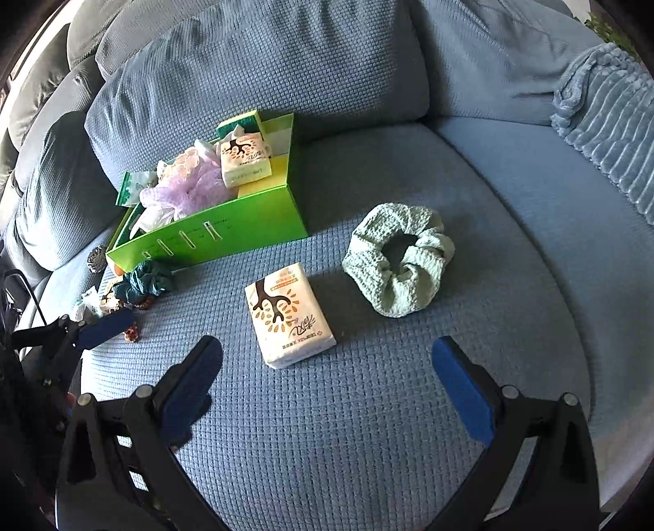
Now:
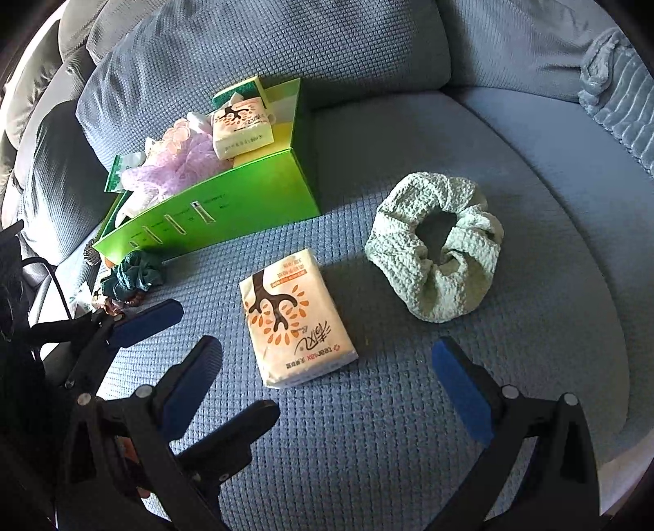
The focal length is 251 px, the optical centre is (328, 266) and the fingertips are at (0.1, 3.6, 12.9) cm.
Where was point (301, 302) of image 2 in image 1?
[294, 301]
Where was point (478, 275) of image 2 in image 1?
[427, 282]
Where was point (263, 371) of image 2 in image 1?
[265, 353]
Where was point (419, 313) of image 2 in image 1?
[382, 310]
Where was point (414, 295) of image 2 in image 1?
[377, 296]
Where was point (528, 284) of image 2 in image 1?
[474, 289]
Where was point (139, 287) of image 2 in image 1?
[152, 292]
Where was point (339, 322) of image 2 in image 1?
[321, 316]
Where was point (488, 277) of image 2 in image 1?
[435, 283]
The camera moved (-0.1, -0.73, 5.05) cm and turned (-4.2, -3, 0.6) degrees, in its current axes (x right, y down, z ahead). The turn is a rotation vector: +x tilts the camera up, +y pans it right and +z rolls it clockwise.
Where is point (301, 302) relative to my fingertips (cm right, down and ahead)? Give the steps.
Same point in image 1: (294, 301)
Lens distortion: small
Corrected for the turn = (294, 301) rotated by (4.2, 3, -0.6) degrees = (308, 283)
Parallax in y = 283 − 302 = -19 px
Pixels from centre = 283 − 266 = 17 px
Depth = (focal length × move down − pixels from centre × move ahead) ÷ parallax = (251 × (-0.73) − 17 × 5.05) ÷ (-19) = (-183.23 − 85.85) ÷ (-19) = -269.08 ÷ (-19) = 14.2 cm
Right of the camera = (x − centre x) × depth ÷ focal length = (301 − 328) × 14.2 ÷ 251 = -1.5 cm
Down from the camera = (y − centre y) × depth ÷ focal length = (302 − 266) × 14.2 ÷ 251 = 2.0 cm
Offset = (right, down, depth) − fingertips = (-1.5, 2.0, 14.2) − (0.1, 3.6, 12.9) = (-1.6, -1.6, 1.3) cm
Is that point where the fingertips would close? no
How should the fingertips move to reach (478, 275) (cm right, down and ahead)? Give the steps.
Same point in image 1: (427, 282)
Lens distortion: too large to triangulate
Estimated depth ≈ 12.2 cm
Right of the camera ≈ 8.3 cm
Down from the camera ≈ 0.5 cm
Offset = (right, down, depth) − fingertips = (8.3, 0.5, 12.2) − (0.1, 3.6, 12.9) = (8.2, -3.1, -0.7) cm
Is that point where the fingertips would close? no
